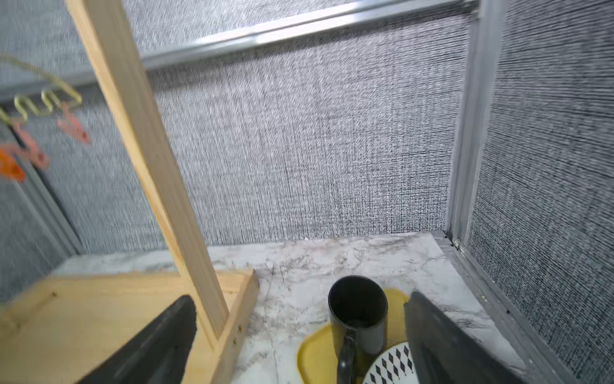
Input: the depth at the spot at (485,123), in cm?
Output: 41.9 cm
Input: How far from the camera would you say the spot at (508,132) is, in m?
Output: 0.384 m
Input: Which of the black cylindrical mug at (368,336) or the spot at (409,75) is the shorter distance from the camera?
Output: the black cylindrical mug at (368,336)
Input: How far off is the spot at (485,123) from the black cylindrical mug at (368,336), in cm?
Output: 42.9 cm
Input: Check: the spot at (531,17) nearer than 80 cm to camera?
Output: yes
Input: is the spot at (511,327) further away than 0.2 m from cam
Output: yes
